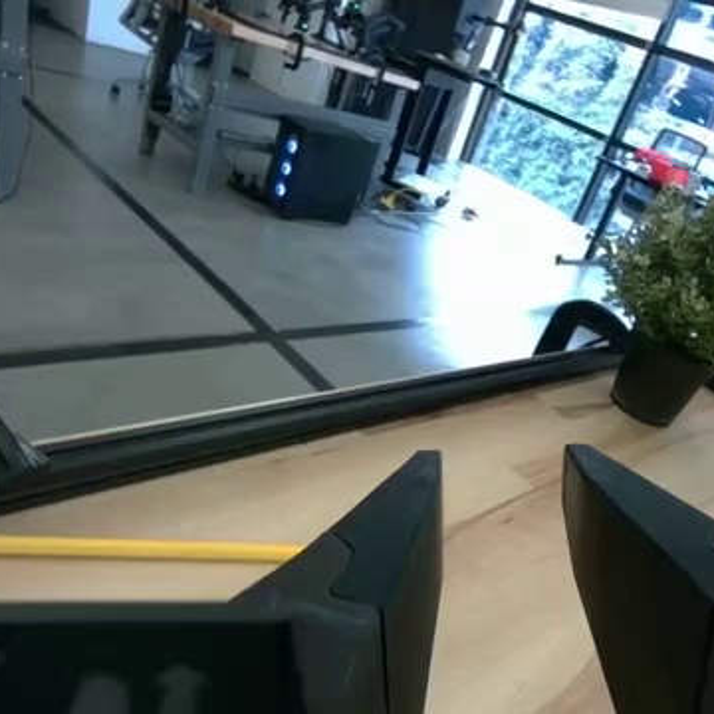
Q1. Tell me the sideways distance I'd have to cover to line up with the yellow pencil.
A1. 0.177 meters to the left, more or less.

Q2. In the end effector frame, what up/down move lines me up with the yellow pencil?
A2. Around 0.102 meters down, I think.

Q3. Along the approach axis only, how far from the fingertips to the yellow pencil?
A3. Estimated 0.121 meters.

